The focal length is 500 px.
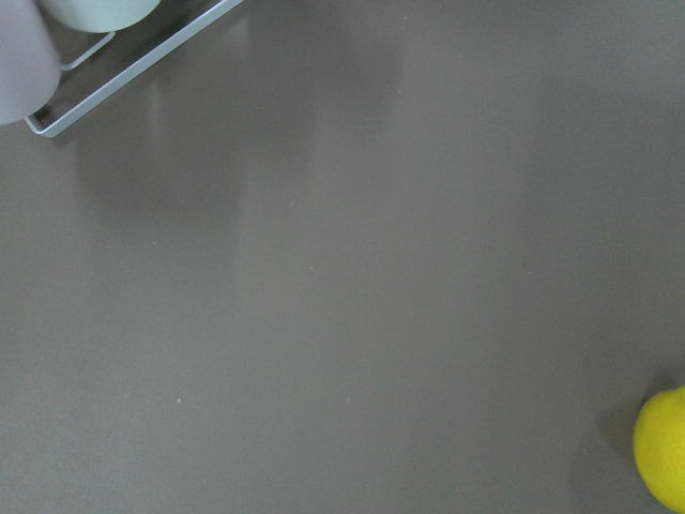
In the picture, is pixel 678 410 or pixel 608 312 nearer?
pixel 678 410

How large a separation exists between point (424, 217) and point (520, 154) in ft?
0.274

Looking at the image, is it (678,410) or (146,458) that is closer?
(678,410)

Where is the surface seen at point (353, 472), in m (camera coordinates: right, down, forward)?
(0.008, 0.160, 0.374)

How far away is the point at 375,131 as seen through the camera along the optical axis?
36.0cm

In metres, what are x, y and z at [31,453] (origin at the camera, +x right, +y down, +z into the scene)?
(-0.232, 0.144, 0.369)

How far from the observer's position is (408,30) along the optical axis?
0.356 m

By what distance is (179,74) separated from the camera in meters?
0.355

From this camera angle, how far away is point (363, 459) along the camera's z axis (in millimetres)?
374

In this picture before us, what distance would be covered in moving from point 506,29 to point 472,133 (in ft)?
0.255

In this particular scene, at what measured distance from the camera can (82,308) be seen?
363 millimetres

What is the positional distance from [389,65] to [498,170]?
109mm

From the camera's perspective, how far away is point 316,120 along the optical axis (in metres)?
0.359

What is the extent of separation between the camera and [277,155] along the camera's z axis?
359 millimetres

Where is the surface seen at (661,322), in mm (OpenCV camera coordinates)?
(240, 47, 373)

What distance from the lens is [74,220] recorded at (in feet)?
1.178

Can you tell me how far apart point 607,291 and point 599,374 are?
63mm

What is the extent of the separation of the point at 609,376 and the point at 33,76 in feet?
1.363

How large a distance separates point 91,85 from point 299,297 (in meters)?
0.210

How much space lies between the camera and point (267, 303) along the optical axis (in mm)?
365
